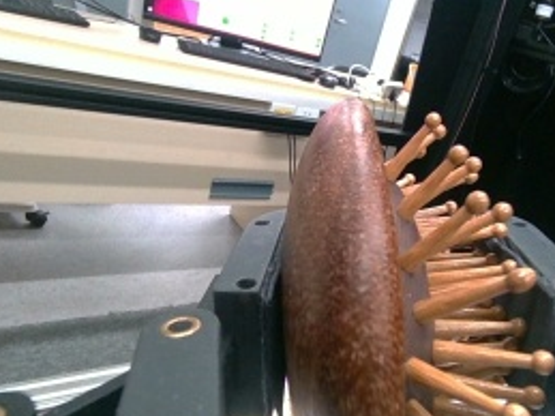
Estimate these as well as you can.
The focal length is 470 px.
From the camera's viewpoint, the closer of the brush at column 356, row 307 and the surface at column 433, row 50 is the brush at column 356, row 307.
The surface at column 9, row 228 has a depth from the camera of 1.69 m.
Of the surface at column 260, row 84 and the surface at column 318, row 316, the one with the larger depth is the surface at column 260, row 84.
